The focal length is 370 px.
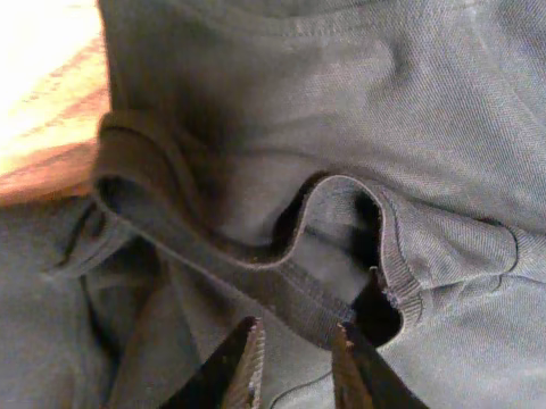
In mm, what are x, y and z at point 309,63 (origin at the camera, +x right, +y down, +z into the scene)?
(13, -49, 127)

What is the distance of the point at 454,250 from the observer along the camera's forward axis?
0.141m

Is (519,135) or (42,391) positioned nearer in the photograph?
(519,135)

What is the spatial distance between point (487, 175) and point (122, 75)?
0.464 feet

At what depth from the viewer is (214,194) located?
0.132m

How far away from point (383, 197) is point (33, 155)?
0.129 m

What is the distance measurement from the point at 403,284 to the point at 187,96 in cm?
10.5

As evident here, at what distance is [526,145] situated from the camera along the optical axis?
0.450 feet

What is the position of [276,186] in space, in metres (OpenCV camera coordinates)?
(0.002, -0.006, 0.133)

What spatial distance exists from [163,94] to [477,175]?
0.403 ft

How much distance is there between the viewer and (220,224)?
13.2cm

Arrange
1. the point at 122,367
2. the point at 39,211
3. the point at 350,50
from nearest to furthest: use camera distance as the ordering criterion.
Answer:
the point at 350,50
the point at 39,211
the point at 122,367

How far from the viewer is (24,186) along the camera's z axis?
14.4cm

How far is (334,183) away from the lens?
0.427ft

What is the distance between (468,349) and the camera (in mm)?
166

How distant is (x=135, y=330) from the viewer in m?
0.163
